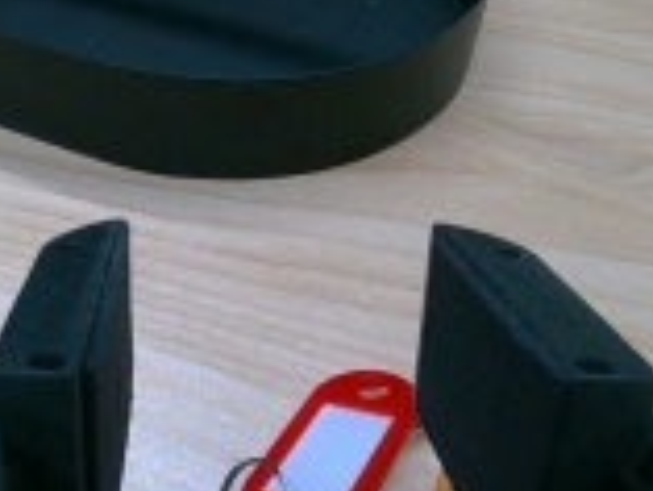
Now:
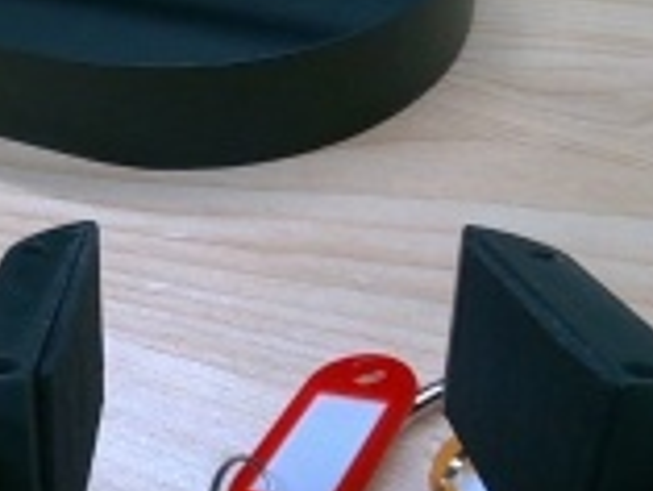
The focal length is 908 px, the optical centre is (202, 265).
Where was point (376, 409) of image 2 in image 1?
[381, 423]
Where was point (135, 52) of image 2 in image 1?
[144, 58]
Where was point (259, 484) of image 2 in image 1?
[274, 487]
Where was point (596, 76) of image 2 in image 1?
[585, 124]
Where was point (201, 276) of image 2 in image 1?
[209, 283]
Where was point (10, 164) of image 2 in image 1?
[19, 157]
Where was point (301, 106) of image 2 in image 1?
[313, 127]
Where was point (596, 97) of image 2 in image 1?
[584, 144]
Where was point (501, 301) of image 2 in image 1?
on the gripper
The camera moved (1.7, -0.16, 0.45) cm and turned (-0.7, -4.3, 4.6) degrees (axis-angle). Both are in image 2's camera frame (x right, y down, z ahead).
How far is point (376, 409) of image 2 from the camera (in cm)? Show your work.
Match in image 1: (381, 423)
Lens distortion: small
With the camera's turn undone = (381, 423) rotated by (0.7, 4.3, -4.6) degrees = (464, 397)
Parallax in x = 464 − 376 = 88 px
Pixels from centre = 464 − 202 = 262 px
Depth = (focal length × move right − pixels from centre × move ahead) / parallax = (908 × 1.7 − 262 × 0.45) / 88 = (1543.6 − 117.9) / 88 = 1425.7 / 88 = 16.2 cm
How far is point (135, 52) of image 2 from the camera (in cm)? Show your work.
Match in image 1: (144, 58)
Lens distortion: small
With the camera's turn undone = (144, 58) rotated by (0.7, 4.3, -4.6) degrees = (195, 49)
Parallax in x = 195 − 135 = 60 px
Pixels from centre = 195 − 202 = -7 px
Depth = (focal length × move right − pixels from centre × move ahead) / parallax = (908 × 1.7 − (-7) × 0.45) / 60 = (1543.6 − (-3.15)) / 60 = 1546.75 / 60 = 25.8 cm
